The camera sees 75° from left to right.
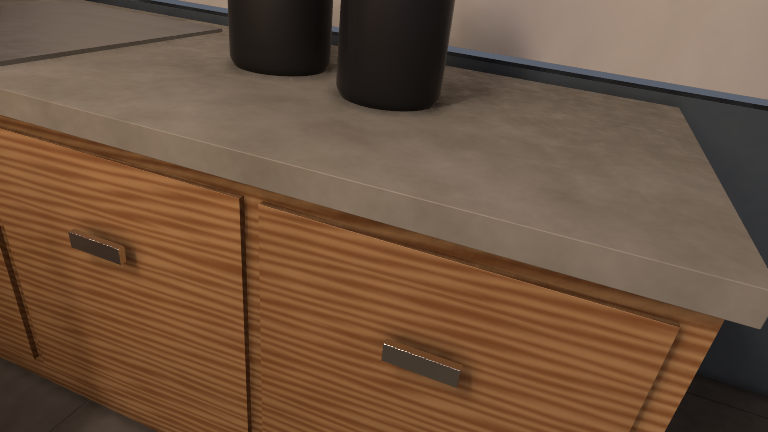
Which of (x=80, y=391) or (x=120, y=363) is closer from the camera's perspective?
(x=120, y=363)

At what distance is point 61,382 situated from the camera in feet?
4.898

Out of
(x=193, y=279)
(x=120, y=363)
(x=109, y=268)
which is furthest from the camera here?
(x=120, y=363)

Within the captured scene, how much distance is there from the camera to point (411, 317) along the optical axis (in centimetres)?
88.1

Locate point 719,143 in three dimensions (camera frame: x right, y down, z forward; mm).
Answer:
(1005, -217, 1507)

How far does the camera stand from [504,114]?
122.6 centimetres

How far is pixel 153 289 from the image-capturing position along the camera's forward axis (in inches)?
44.11

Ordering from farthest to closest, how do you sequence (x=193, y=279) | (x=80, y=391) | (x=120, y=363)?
(x=80, y=391), (x=120, y=363), (x=193, y=279)

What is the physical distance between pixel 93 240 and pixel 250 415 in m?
0.535

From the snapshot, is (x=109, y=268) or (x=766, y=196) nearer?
(x=109, y=268)

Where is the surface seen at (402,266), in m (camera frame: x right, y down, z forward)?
(0.031, 0.085, 0.843)

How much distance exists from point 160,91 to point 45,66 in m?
0.328

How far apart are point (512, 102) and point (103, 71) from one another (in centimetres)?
102.2

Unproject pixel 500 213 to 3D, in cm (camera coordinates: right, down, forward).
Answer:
(17.2, -0.4, 74.4)

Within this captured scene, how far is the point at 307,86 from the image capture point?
1.270m

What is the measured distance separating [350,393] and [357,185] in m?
0.468

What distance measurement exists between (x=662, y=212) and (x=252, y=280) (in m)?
0.753

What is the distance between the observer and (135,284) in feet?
3.732

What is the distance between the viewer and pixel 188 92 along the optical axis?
1.121 metres

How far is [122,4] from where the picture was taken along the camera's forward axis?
6.902 ft

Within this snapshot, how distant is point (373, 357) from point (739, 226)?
0.652 metres

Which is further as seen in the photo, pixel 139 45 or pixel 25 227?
pixel 139 45

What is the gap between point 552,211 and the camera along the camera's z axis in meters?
0.769
